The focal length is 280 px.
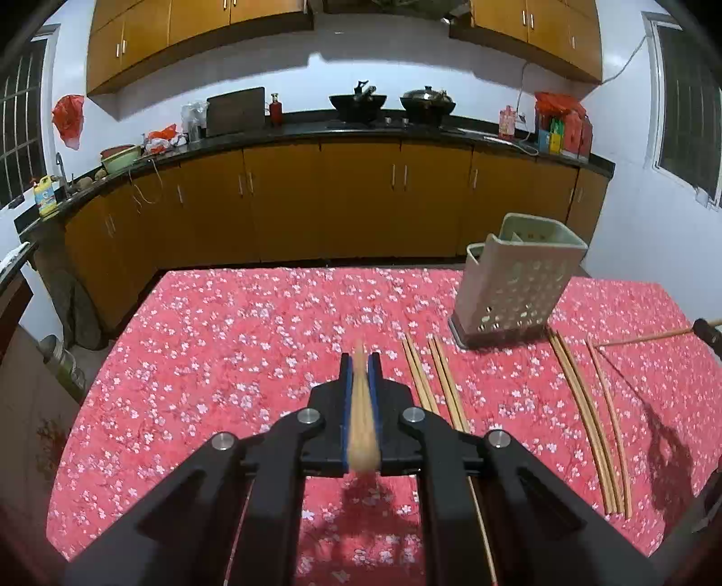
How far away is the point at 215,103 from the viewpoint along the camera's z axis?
4.200 feet

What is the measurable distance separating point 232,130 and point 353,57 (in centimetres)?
88.2

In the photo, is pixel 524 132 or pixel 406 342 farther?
pixel 524 132

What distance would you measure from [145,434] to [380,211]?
131.2 cm

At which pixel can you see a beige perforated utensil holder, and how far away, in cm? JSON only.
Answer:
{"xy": [519, 280], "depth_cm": 23.5}

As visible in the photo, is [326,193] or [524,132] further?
[524,132]

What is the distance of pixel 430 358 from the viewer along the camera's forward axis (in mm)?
287

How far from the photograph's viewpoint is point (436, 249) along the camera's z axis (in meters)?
1.49

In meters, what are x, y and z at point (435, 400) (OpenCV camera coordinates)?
(0.071, 0.100, 0.240)

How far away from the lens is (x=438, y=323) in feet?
1.07

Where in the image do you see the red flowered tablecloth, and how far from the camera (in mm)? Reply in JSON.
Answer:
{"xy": [226, 343], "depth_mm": 295}

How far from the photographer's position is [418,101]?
3.863 ft

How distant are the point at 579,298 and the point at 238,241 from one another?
1.47 metres

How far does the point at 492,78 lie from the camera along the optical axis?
128.8 cm

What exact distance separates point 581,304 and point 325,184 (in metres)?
1.16

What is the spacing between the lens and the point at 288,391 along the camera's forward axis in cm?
25.0

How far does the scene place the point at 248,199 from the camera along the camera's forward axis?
48.82 inches

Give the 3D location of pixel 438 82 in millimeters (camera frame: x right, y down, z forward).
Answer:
(505, -1356, 1339)

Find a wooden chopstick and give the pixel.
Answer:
[360,415]

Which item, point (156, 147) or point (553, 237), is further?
point (156, 147)
